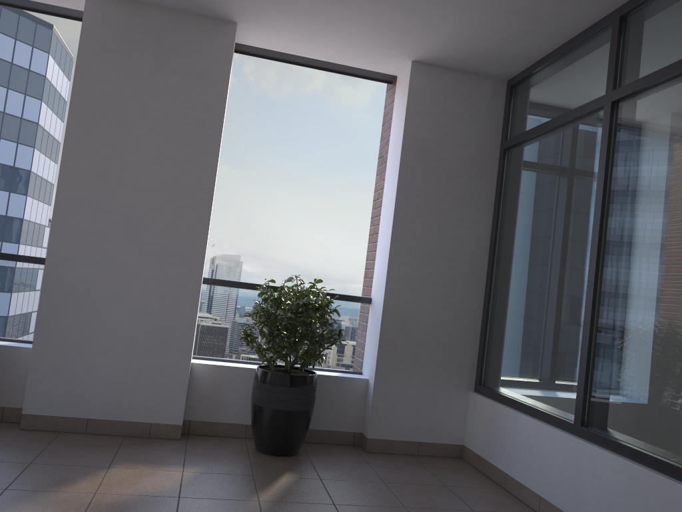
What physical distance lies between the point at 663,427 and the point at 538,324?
46.0 inches

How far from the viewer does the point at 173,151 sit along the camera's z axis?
13.2 feet

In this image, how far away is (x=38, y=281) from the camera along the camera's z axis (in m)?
4.14

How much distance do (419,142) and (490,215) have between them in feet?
2.56

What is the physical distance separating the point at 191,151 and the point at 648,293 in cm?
293

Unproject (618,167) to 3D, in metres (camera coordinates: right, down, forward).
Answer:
(1.50, -0.48, 3.19)

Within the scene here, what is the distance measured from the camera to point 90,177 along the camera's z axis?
3.91 metres

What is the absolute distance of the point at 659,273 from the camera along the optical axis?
2.80 meters

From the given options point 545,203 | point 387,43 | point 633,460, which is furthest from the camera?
point 387,43

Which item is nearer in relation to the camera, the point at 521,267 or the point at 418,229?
the point at 521,267

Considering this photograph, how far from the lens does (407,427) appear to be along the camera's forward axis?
4320 mm

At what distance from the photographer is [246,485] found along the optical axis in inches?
128

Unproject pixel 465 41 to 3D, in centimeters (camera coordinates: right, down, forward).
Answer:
(84, -145, 400)

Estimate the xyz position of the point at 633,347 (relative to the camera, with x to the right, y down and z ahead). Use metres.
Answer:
(1.44, 0.45, 2.90)

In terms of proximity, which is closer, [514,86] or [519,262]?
[519,262]

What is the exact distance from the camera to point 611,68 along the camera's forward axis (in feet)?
10.9

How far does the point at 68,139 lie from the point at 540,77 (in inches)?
127

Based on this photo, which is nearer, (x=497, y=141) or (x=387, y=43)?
(x=387, y=43)

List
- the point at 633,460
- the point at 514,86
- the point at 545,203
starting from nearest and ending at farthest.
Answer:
the point at 633,460 → the point at 545,203 → the point at 514,86

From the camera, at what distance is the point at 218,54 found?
412 centimetres

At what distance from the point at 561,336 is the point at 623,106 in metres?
1.34

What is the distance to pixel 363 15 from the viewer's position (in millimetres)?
3799

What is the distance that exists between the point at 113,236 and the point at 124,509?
185 cm
